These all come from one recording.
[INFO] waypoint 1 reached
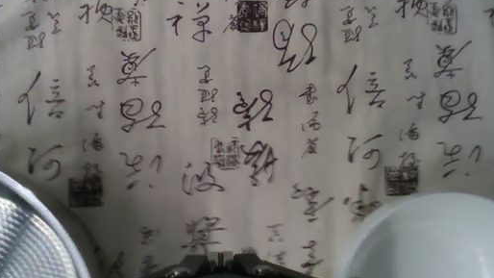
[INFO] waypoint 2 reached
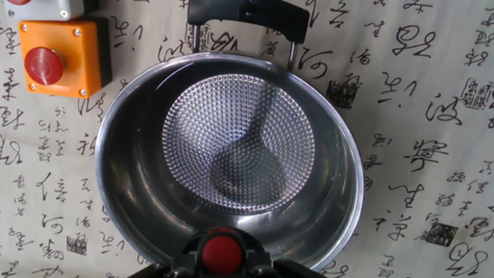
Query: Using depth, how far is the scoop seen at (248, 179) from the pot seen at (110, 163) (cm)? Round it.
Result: 17
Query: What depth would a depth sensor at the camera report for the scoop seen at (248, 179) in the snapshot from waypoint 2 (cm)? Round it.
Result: 55
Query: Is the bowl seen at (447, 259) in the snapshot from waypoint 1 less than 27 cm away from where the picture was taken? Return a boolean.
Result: False
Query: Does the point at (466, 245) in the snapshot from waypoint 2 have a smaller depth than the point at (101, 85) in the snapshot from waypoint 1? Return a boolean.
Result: False
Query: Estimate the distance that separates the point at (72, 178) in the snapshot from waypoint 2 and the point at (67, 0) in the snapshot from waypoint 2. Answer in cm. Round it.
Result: 26
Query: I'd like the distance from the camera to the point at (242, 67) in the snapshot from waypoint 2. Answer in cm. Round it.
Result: 48
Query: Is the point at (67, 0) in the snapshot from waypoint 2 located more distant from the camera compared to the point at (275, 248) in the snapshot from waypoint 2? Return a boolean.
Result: False
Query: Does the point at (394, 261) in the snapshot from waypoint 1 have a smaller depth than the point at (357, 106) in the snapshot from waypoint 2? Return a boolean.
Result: True
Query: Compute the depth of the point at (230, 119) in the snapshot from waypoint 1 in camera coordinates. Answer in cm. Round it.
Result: 42
